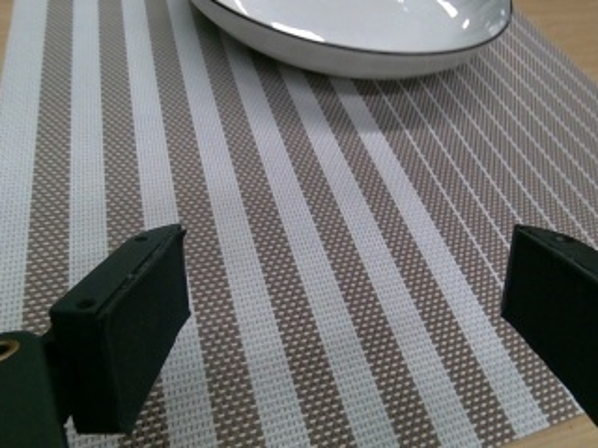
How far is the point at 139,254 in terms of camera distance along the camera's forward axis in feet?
0.262

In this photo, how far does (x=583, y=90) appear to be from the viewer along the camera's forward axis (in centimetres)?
22.5

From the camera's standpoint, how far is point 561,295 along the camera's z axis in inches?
3.02

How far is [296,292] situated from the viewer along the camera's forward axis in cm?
12.8

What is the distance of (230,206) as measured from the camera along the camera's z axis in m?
0.144

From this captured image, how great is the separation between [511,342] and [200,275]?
0.101m

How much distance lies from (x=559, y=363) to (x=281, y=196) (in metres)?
0.099

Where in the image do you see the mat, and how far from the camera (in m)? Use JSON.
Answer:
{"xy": [316, 232], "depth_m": 0.142}

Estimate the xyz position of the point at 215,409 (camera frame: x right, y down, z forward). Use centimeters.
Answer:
(-2.2, 4.8, 10.5)

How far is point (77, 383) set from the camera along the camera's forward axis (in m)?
0.065

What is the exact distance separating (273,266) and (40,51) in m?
0.145

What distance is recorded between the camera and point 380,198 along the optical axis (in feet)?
0.509

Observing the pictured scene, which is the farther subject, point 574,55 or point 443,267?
point 574,55

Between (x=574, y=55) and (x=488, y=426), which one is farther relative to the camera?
(x=574, y=55)

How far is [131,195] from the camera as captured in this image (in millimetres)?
141

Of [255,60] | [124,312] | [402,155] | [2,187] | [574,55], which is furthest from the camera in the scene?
[574,55]

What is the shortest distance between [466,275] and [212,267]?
3.42 inches

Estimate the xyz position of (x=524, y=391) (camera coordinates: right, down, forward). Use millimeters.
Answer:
(68, 50, 119)
